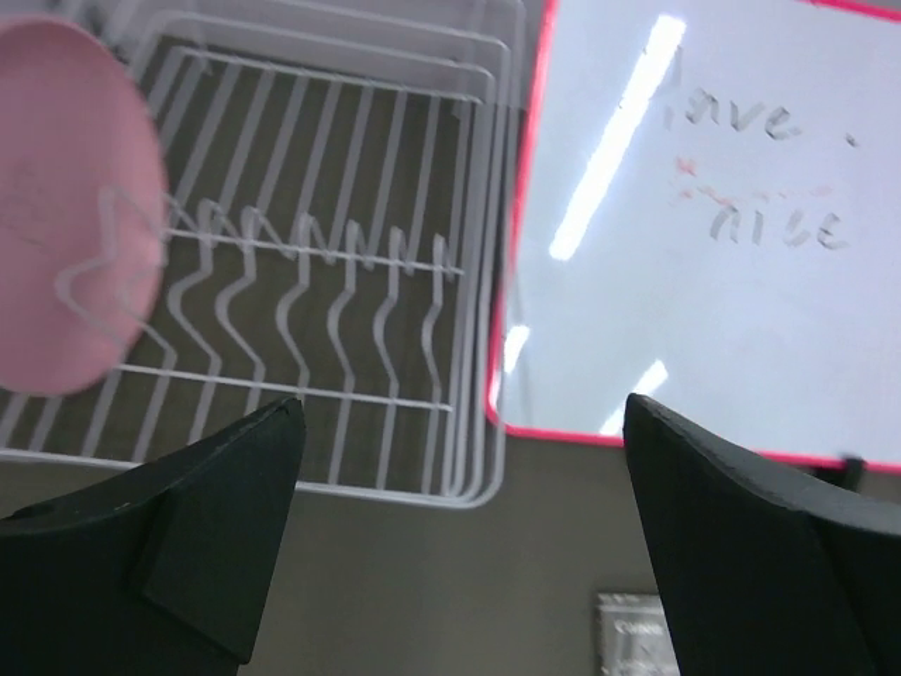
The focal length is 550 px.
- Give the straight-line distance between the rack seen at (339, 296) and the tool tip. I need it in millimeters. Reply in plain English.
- About 290 millimetres.
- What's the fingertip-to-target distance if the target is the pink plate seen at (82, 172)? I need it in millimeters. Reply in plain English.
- Close to 306 millimetres.
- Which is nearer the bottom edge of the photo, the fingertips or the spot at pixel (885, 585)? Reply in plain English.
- The spot at pixel (885, 585) is nearer the bottom of the photo than the fingertips.
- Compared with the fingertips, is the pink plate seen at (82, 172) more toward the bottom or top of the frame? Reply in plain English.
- The pink plate seen at (82, 172) is nearer the top of the frame than the fingertips.
